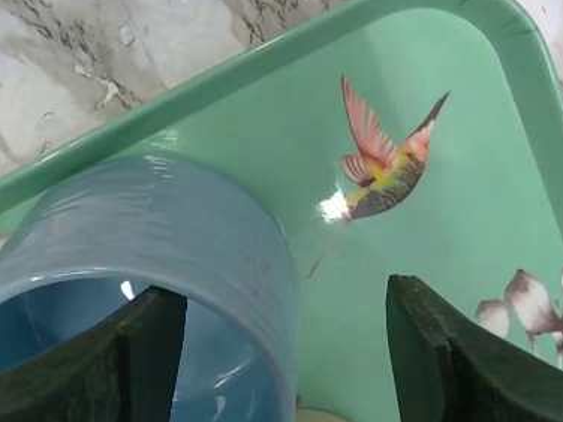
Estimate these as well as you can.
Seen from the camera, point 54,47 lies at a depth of 200 millimetres.
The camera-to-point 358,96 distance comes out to 209 millimetres.
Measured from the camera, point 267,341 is 145 millimetres away.
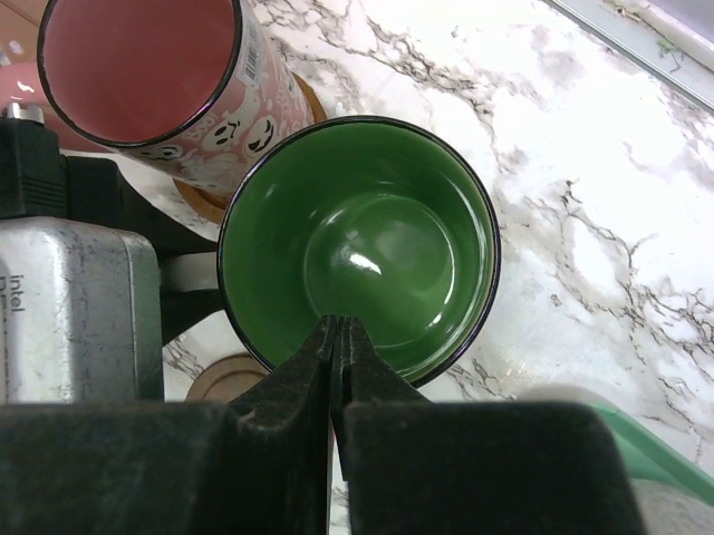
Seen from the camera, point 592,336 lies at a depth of 254 millimetres.
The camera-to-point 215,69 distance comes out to 164 millimetres.
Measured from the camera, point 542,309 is 259 millimetres away.
